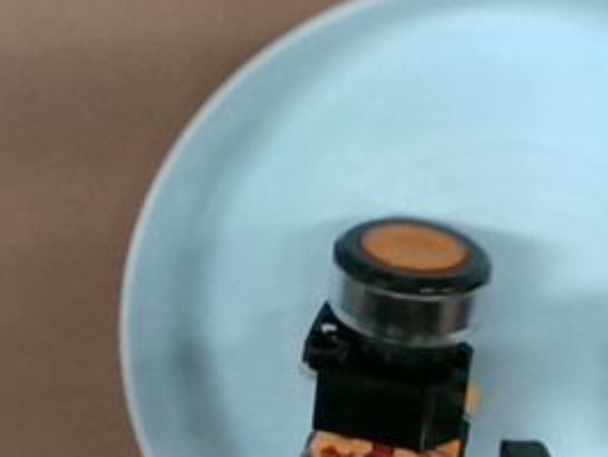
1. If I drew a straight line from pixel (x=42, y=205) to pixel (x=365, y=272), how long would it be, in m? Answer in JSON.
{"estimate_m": 0.097}
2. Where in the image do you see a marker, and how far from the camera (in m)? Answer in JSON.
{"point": null, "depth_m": null}
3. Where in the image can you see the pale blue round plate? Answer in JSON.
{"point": [567, 86]}
